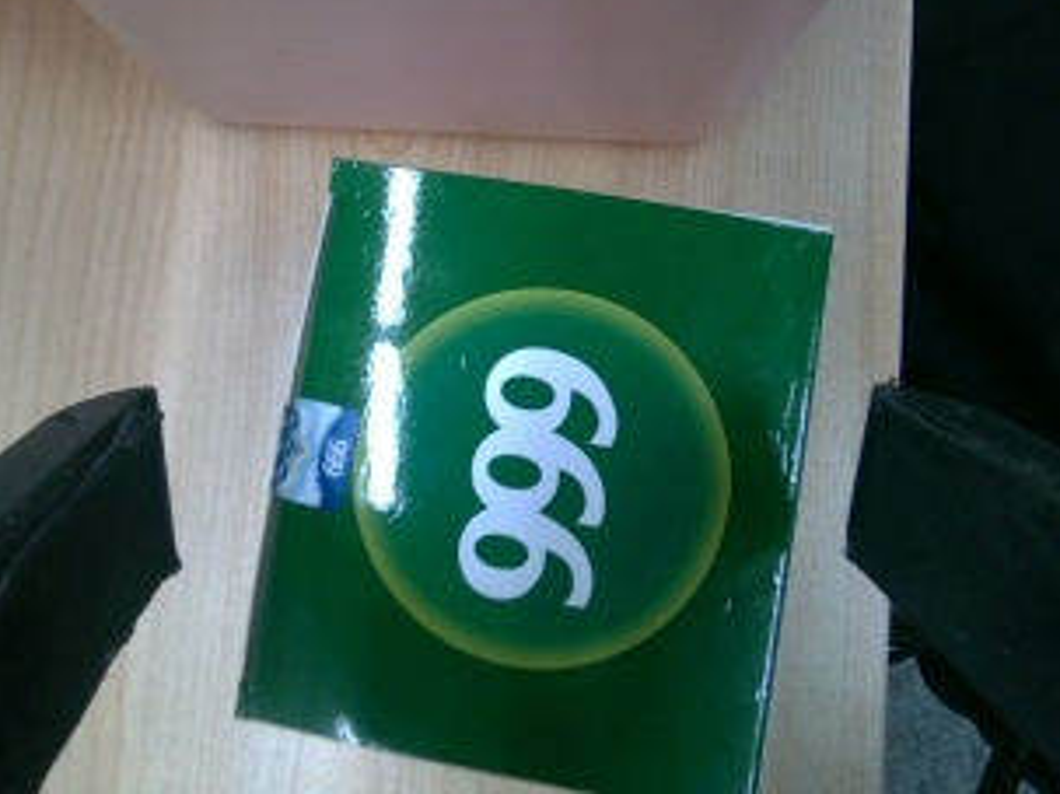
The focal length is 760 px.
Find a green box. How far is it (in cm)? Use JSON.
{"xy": [526, 557], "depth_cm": 10.9}
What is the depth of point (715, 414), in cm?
10.9
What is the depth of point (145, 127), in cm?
20.3
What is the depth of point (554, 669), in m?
0.107
